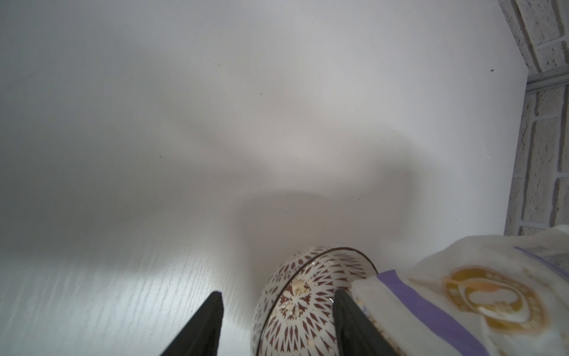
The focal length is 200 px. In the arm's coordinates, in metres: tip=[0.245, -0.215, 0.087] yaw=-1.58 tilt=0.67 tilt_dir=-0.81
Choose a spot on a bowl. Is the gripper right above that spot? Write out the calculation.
Bowl: at (295, 320)
Spot straight below the gripper: (235, 247)
Gap right in the picture ≈ 0.041 m
Gap up in the picture ≈ -0.055 m
Picture right, in the arm's axes = (cos(yaw), sin(yaw)) = (cos(-1.58), sin(-1.58)) = (-0.009, -1.000)
Picture up, in the arm's axes = (-sin(yaw), cos(yaw)) = (1.000, -0.009)
Move = gap right * picture right + gap up * picture up = 0.041 * (-0.009, -1.000) + (-0.055) * (1.000, -0.009) = (-0.055, -0.041) m
New position = tip + move = (0.245, -0.215) + (-0.055, -0.041) = (0.190, -0.256) m
Distance to move = sqrt((-0.055)^2 + (-0.041)^2) = 0.069 m
Lined up (within 0.02 m)? 0.069 >= 0.02, so no
